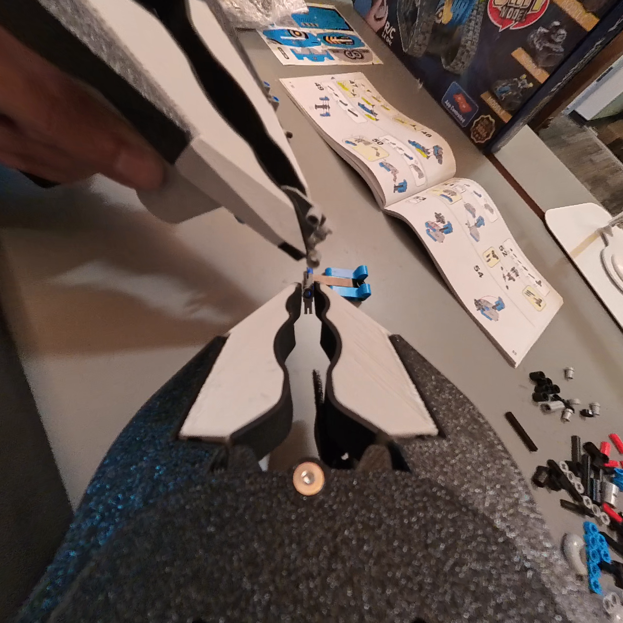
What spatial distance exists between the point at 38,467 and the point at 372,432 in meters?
0.144

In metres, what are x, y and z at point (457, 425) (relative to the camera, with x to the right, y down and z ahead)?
(0.036, 0.028, 0.065)

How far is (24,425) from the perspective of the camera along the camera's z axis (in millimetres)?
115

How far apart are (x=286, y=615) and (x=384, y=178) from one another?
27.7cm

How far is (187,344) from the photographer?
15.7 cm

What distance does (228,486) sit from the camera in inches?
1.98

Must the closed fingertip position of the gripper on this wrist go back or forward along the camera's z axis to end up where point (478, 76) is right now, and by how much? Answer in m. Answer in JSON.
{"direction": "forward", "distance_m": 0.168}

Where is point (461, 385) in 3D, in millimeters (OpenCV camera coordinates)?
(117, 57, 204)

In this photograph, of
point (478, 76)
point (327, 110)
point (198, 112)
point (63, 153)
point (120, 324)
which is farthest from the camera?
point (478, 76)

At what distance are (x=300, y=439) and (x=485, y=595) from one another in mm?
126

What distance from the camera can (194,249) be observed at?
0.181 meters

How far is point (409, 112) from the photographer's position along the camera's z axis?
0.339m

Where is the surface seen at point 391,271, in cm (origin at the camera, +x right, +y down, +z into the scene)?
(7.0, -3.5, 22.8)

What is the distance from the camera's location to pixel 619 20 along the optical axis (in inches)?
9.28

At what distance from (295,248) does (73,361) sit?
0.131 metres

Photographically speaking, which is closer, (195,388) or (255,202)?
(195,388)

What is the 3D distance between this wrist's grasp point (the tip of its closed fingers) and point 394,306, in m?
0.093

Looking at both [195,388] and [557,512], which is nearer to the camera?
[195,388]

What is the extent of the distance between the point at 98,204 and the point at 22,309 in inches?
3.08

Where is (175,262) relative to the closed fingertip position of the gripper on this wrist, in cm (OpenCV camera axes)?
(-9.0, -1.7, 2.1)

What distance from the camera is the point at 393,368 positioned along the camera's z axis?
81 mm

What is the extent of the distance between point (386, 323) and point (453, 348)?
0.205ft

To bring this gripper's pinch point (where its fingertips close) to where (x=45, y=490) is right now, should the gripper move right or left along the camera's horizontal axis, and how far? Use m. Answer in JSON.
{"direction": "left", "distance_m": 0.110}

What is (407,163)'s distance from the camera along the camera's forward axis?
10.33 inches

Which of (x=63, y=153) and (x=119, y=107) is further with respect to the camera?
(x=63, y=153)

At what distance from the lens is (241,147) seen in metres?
0.098

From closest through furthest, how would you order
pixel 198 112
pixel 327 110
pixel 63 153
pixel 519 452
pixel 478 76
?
pixel 198 112 < pixel 63 153 < pixel 519 452 < pixel 327 110 < pixel 478 76
